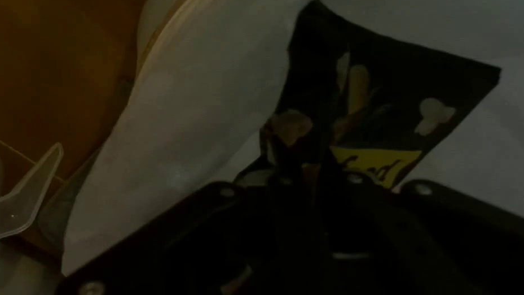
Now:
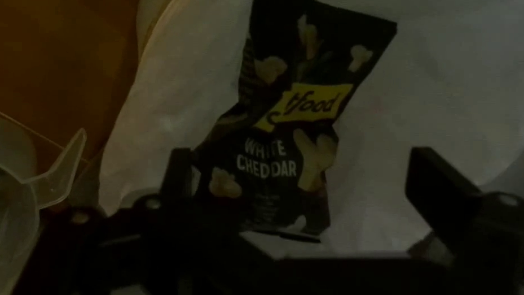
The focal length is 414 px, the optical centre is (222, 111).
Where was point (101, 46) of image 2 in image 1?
[89, 49]
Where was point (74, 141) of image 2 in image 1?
[47, 158]
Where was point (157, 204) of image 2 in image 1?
on the gripper
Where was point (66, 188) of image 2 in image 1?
[29, 215]
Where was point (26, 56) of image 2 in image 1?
[0, 55]
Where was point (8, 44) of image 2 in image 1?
out of view
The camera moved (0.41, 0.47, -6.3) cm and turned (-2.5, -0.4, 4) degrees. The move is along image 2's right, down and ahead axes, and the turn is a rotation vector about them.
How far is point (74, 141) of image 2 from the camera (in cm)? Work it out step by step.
Match in image 1: (47, 158)
Lens distortion: small
Corrected for the turn = (47, 158) rotated by (2.5, 0.4, -4) degrees = (54, 152)
Disparity in x = 54 - 74 = -20 px
Pixels from centre = 54 - 222 = -168 px
Depth = (focal length * move right - pixels from centre * move ahead) / disparity = (414 * 0.41 - (-168) * (-6.3)) / (-20) = (169.74 - 1058.4) / (-20) = -888.66 / (-20) = 44.4 cm
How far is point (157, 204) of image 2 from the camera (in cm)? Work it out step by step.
Match in image 1: it moves with the camera, so can't triangulate
Depth by eye ~ 11.6 cm
